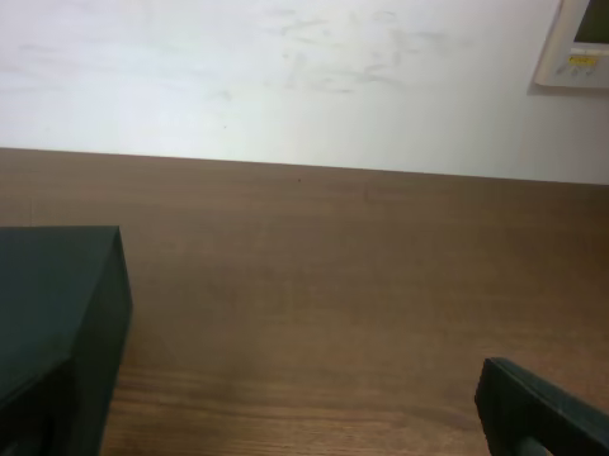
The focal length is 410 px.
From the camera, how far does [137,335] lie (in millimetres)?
318

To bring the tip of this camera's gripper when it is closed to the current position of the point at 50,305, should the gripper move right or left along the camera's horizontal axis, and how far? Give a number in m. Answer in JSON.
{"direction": "left", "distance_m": 0.138}

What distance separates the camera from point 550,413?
7.3 centimetres

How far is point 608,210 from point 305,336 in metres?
0.495

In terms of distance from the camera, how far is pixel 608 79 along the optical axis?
1.808 feet

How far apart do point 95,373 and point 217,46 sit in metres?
0.444

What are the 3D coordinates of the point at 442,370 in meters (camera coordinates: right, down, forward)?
(0.104, 0.109, 0.320)

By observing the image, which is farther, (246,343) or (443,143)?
(443,143)

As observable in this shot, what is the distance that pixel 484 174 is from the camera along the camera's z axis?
645 mm

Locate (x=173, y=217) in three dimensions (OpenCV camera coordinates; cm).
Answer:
(-15.4, -1.3, 47.1)

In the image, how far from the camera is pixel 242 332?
33.3 cm

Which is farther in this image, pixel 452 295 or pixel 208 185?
pixel 208 185

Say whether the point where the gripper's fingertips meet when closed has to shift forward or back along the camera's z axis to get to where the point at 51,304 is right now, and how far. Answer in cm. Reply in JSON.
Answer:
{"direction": "forward", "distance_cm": 13.0}

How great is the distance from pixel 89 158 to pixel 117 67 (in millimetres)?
140

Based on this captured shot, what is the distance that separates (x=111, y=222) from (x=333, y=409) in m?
0.318

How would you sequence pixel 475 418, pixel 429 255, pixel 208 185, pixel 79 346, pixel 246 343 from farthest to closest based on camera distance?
1. pixel 208 185
2. pixel 429 255
3. pixel 246 343
4. pixel 475 418
5. pixel 79 346

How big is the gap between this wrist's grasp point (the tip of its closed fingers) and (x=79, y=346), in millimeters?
167

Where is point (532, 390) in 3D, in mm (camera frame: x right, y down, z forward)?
(42, 30, 78)

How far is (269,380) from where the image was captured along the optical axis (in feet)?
0.972

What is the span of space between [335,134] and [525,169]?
11.56 inches

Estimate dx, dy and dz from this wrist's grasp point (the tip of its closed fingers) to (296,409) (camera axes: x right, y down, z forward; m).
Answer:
(0.000, 0.089, 0.184)

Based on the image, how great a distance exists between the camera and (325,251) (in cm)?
44.2

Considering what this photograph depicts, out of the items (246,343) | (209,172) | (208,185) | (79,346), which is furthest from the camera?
(209,172)

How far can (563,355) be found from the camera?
34.7 cm

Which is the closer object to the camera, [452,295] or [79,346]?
[79,346]

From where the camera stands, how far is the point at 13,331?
0.205m

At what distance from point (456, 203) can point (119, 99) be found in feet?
1.602
